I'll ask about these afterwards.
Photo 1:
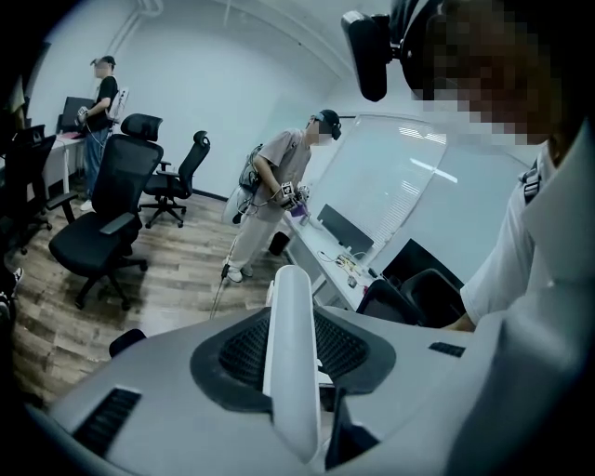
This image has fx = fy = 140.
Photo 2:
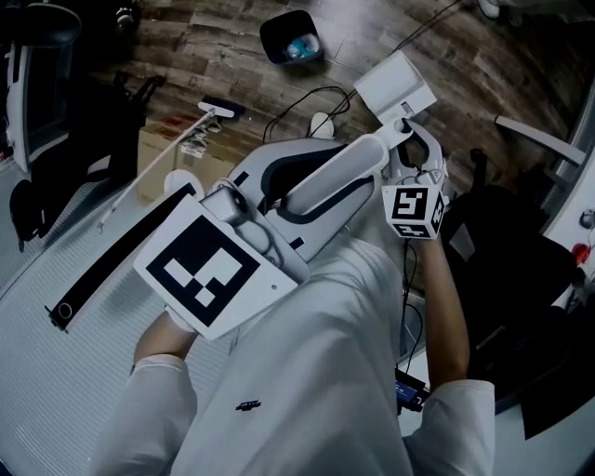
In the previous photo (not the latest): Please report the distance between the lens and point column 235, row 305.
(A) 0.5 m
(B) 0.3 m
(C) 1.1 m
(C)
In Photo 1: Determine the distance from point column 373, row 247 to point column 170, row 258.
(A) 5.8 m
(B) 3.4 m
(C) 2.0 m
(C)
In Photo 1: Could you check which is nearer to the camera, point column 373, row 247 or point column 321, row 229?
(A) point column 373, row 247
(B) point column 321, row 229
(A)
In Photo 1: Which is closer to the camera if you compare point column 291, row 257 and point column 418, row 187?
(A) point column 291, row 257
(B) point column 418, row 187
(B)
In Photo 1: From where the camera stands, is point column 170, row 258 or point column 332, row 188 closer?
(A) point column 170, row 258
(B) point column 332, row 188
(A)
